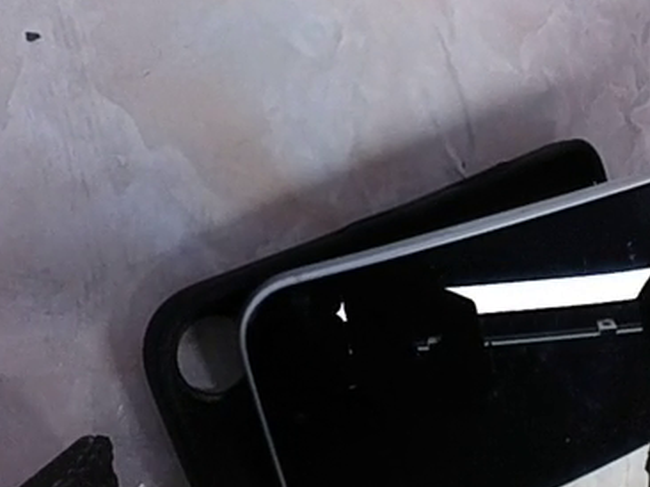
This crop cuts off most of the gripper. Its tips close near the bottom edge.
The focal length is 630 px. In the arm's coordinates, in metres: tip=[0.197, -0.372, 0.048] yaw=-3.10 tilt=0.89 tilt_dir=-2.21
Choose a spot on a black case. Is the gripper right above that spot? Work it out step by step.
Black case: at (174, 418)
Where the gripper would land: (298, 442)
Error right in the picture ≈ -0.021 m
Error up in the picture ≈ 0.005 m
Picture right, in the arm's axes = (cos(yaw), sin(yaw)) = (cos(-3.10), sin(-3.10)) = (-0.999, -0.042)
Picture up, in the arm's axes = (-sin(yaw), cos(yaw)) = (0.042, -0.999)
Move = error right × picture right + error up × picture up = -0.021 × (-0.999, -0.042) + 0.005 × (0.042, -0.999) = (0.021, -0.004) m
New position = tip + move = (0.197, -0.372) + (0.021, -0.004) = (0.218, -0.376) m
Length of the move = √(0.021² + (-0.004)²) = 0.021 m
Lined up (within 0.02 m)? 0.021 ≥ 0.02, so no
